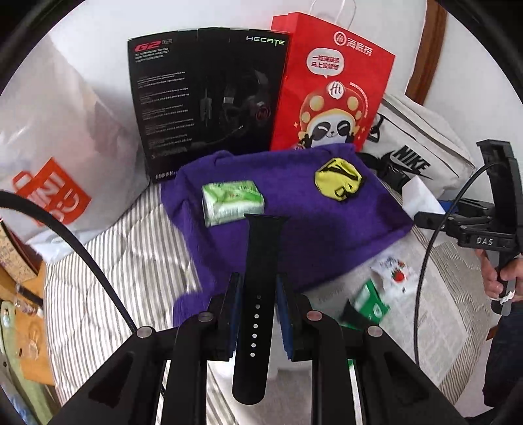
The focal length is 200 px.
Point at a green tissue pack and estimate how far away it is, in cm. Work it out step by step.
Pixel: (232, 203)
Endpoints: (202, 206), (263, 197)
Size in pixels = sqrt((263 - 202)^2 + (206 - 197)^2) = 62 px
Actual size: about 8.0 cm
Distance = focal length * actual size / size in pixels = 200 * 8.0 / 62 = 25.8 cm
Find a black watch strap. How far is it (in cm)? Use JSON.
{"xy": [263, 242], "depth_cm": 14.0}
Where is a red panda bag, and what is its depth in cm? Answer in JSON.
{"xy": [330, 85], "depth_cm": 25.8}
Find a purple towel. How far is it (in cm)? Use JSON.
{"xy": [294, 235], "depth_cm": 26.3}
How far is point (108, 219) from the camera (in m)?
0.229
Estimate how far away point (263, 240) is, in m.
0.141
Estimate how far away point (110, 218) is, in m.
0.232
